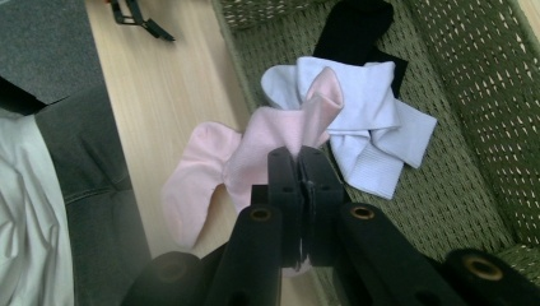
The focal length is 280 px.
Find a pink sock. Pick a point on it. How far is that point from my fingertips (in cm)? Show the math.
Where the fingertips would meet: pixel (291, 169), depth ≈ 11.2 cm
Pink sock: pixel (194, 181), depth ≈ 35.6 cm
Forward = object depth - fingertip depth = 35.6 - 11.2 = 24.4 cm
Right of the fingertips ≈ -10.6 cm
Down from the fingertips ≈ 3.1 cm
Total distance = sqrt(forward^2 + right^2 + down^2) = sqrt(24.4^2 + (-10.6)^2 + 3.1^2) = 26.8 cm
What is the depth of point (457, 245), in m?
0.335
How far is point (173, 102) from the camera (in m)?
0.378
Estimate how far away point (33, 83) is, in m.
1.074
